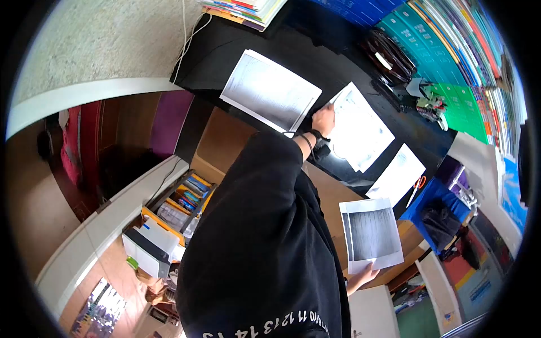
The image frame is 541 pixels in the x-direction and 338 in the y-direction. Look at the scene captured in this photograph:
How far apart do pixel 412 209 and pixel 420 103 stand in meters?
0.932

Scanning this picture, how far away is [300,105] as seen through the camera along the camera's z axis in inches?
23.11

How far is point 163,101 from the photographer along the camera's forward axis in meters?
1.387

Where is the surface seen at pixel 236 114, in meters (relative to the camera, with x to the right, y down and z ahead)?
(-0.119, -0.183, 0.624)

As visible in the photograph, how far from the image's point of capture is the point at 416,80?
0.409m

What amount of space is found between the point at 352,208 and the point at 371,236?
0.144 m

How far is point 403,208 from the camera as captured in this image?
2.210 ft

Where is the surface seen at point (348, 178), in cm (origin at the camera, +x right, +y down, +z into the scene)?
(33.8, 6.2, 66.7)

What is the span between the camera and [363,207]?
616mm

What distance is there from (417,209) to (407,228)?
2.202 feet

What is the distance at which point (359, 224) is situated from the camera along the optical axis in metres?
0.571

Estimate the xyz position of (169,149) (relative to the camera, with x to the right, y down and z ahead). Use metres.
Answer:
(-0.999, -0.145, 1.549)

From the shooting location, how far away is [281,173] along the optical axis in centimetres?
25.6

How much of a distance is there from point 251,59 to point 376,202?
0.748 m

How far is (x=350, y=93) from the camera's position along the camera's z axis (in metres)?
0.541

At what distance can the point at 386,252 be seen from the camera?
456mm

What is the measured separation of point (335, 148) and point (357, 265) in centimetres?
45.1
